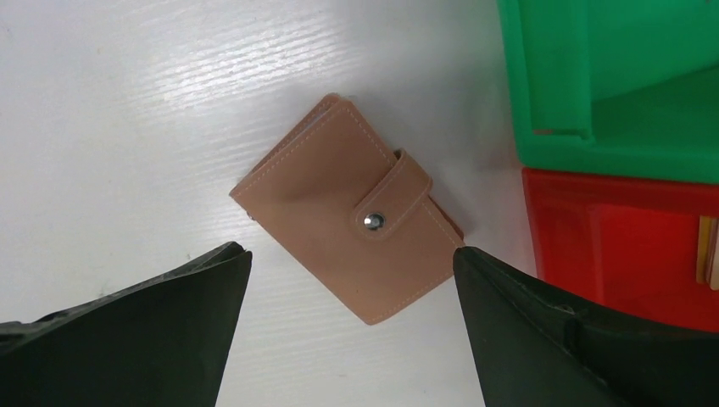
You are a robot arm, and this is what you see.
[request] In a left-right mirrored copy of this photo, which side shows the green bin near (612, 59), left or right?
[reply] left
[request] Moving the green bin near (612, 59) away from the photo's centre by pulling: which side is the puller on, left or right?
[reply] right
